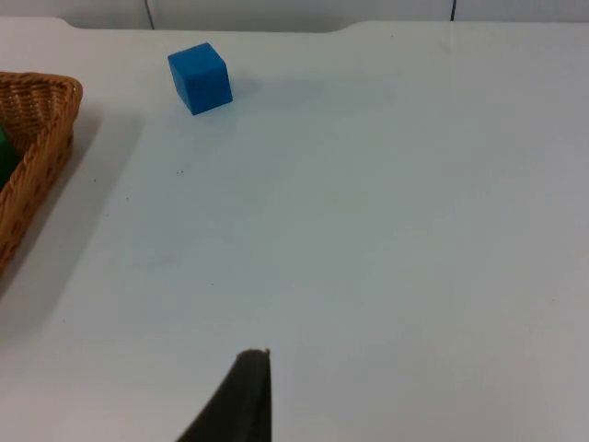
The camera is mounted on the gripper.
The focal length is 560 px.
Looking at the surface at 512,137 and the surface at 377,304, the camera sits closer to the surface at 377,304.
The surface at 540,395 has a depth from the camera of 15.6 inches.
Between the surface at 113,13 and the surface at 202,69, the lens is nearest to the surface at 202,69.
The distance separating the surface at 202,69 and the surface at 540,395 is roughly 17.2 inches.
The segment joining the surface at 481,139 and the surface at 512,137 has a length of 1.2 inches.
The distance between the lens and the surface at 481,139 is 22.3 inches.
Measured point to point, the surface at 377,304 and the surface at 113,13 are 22.2 inches apart.
